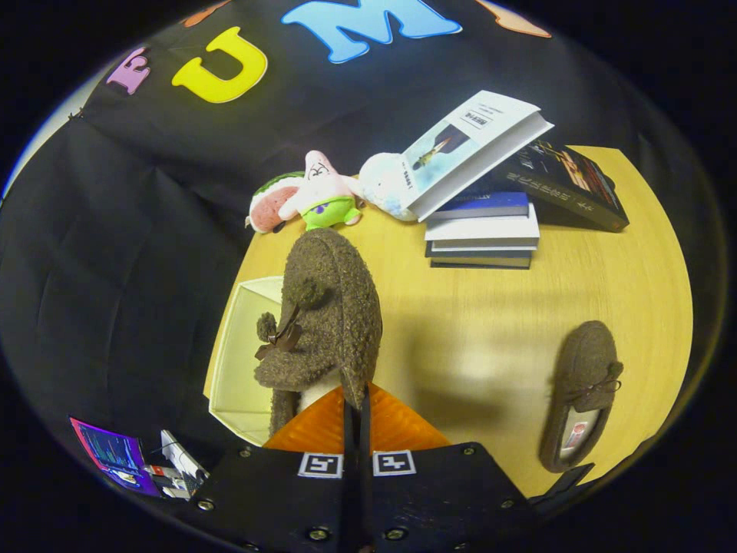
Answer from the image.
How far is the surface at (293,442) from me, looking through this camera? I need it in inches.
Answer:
2.9
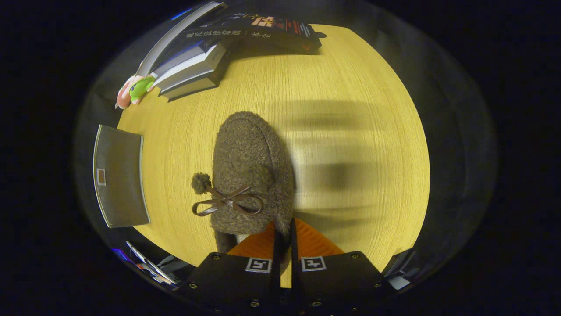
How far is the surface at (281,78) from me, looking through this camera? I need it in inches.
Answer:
7.8
